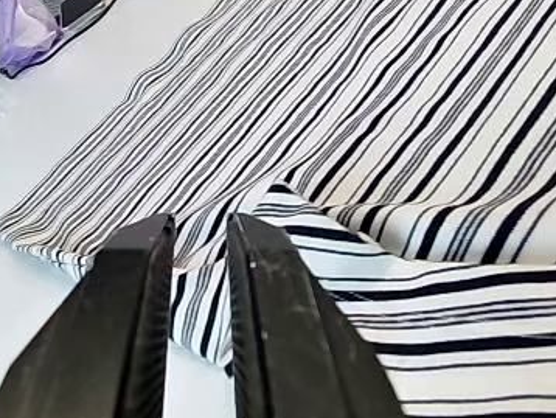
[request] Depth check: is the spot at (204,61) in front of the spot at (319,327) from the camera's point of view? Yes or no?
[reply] no
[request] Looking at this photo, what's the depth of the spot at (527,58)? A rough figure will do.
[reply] 20 cm
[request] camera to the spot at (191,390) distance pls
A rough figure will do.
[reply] 16 cm
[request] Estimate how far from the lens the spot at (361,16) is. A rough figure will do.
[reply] 29 cm
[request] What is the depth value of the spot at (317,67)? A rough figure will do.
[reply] 28 cm
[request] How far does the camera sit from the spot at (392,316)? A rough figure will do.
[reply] 15 cm
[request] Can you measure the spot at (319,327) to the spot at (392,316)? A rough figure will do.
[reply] 9 cm
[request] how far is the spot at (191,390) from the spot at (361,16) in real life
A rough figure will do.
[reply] 23 cm
